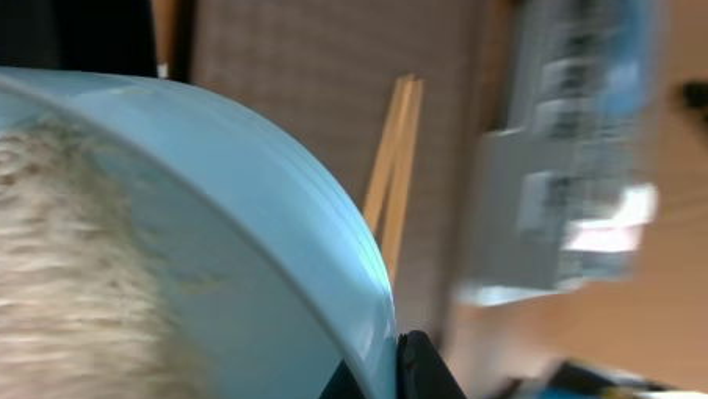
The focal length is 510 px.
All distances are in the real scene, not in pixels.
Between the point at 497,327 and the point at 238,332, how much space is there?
1.840 feet

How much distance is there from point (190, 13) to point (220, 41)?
0.062 feet

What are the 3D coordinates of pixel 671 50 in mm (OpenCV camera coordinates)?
(592, -277, 896)

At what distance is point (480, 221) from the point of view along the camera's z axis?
1.619ft

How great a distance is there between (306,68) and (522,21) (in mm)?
310

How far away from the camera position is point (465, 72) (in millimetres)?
452

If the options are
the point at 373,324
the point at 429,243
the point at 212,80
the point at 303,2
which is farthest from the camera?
the point at 429,243

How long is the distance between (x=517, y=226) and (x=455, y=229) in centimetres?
6.1

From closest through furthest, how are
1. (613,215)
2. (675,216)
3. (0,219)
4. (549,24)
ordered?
(0,219) < (549,24) < (613,215) < (675,216)

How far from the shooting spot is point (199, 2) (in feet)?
0.724

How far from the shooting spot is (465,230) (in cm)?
49.9

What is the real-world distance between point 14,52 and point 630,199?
662 mm

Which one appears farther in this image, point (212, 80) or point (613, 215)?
point (613, 215)

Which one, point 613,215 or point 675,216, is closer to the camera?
point 613,215

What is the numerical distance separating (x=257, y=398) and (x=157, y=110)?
89 millimetres

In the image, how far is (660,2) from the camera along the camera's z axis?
2.962 ft

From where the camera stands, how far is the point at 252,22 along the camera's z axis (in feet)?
0.806

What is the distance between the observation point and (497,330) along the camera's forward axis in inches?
25.28

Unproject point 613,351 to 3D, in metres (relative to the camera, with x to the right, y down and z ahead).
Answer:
(0.511, 0.299, 0.981)

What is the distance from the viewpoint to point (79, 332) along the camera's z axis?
0.435 ft

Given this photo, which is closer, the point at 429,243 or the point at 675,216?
the point at 429,243

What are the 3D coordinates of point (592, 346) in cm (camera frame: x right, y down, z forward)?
(48.0, 29.5, 100.1)

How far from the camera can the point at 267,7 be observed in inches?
9.91
